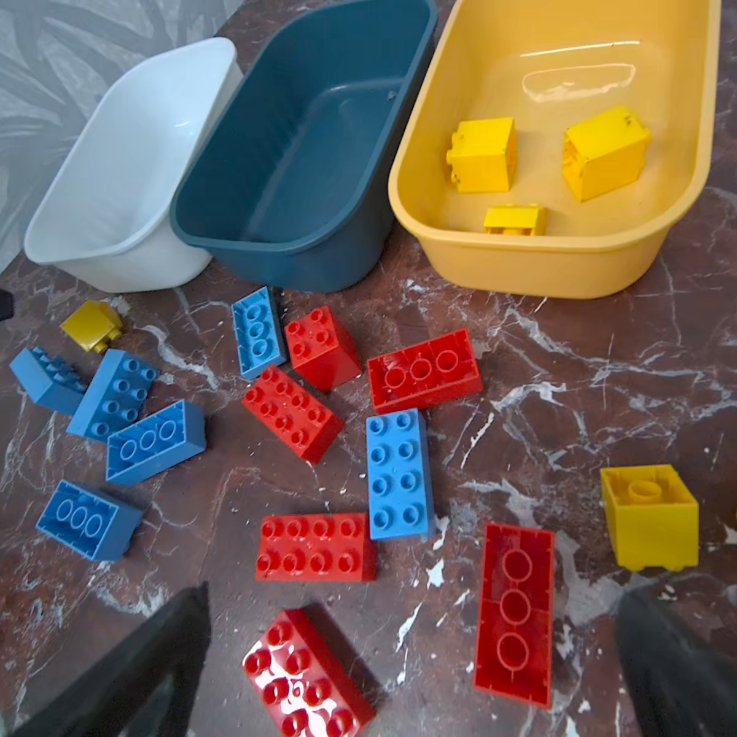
[request] For a two-finger grasp, how wide is the red lego located at (514, 638)? Report lengths in centimetres.
[reply] 3.1 centimetres
[request] What's the length of the vector from the yellow brick located at (608, 142) to the white tub located at (100, 231)? Report lengths in centimetres.
[reply] 45.8 centimetres
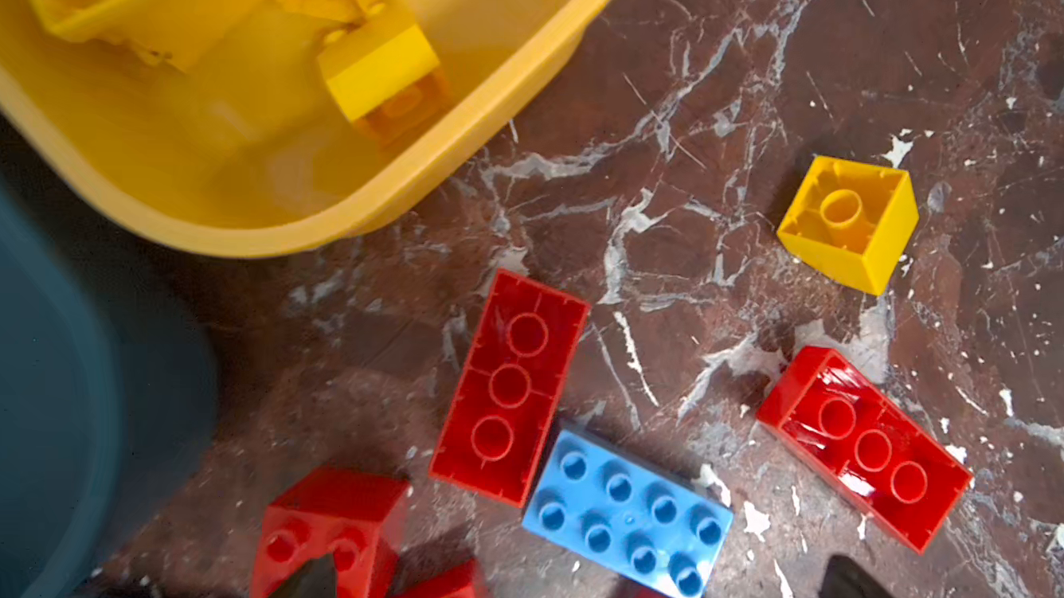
[request] What's the length of the vector from the blue brick located at (620, 513) to the yellow tub located at (222, 158)? Report lengths in centimetres.
[reply] 16.8 centimetres
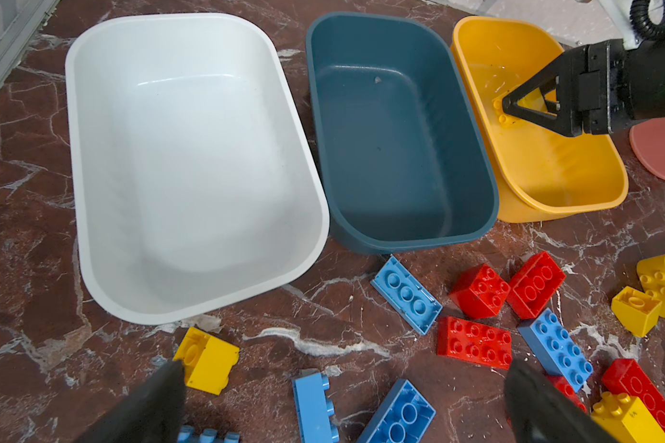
[request] What's the length of the vector from the white tub located at (200, 203) to the yellow tub located at (561, 177)? Report lengths in centimetres.
[reply] 42.5 centimetres
